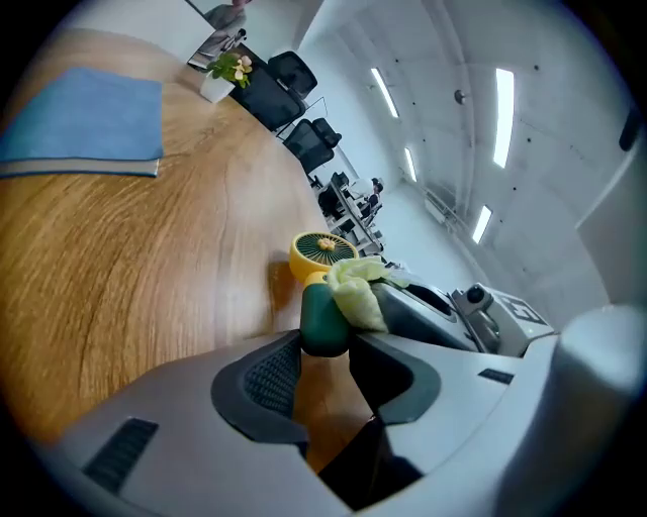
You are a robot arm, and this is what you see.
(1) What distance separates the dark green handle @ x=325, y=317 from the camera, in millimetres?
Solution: 100 millimetres
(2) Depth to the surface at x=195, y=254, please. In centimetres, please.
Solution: 9.4 centimetres
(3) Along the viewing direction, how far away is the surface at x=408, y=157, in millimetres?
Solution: 3884 millimetres
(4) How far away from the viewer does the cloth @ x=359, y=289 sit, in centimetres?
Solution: 8.2 centimetres
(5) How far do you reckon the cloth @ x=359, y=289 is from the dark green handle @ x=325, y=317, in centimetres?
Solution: 3.5 centimetres
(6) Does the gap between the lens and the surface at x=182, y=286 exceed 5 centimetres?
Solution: yes
